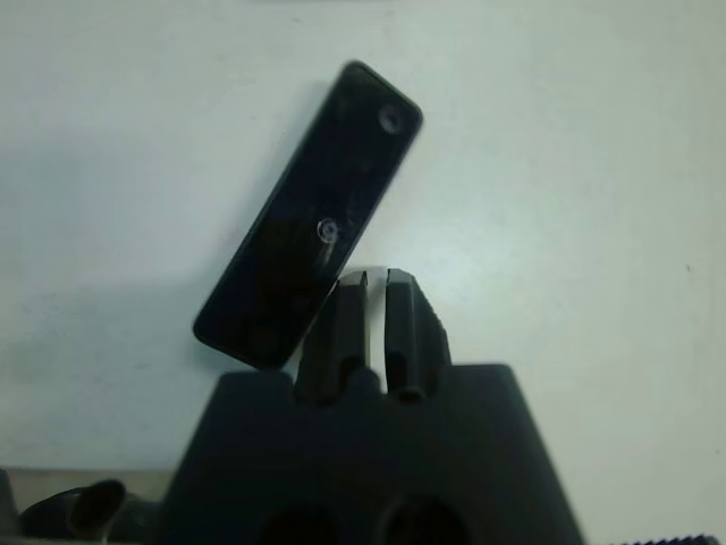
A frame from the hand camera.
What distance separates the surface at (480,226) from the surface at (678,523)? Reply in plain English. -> The 3D distance between the surface at (480,226) and the surface at (678,523) comes to 0.212 m.
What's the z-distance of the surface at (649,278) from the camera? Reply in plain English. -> The z-distance from the camera to the surface at (649,278) is 0.153 m.
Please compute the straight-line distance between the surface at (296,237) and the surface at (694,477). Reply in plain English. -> The direct distance between the surface at (296,237) and the surface at (694,477) works out to 0.248 m.
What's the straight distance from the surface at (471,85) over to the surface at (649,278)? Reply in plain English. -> The estimated distance from the surface at (649,278) to the surface at (471,85) is 0.118 m.
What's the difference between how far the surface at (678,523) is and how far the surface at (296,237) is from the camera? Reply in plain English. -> Taking the surface at (296,237) as the reference, the surface at (678,523) is farther away by 0.081 m.
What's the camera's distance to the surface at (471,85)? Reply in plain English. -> From the viewpoint of this photo, the surface at (471,85) is 0.121 m away.
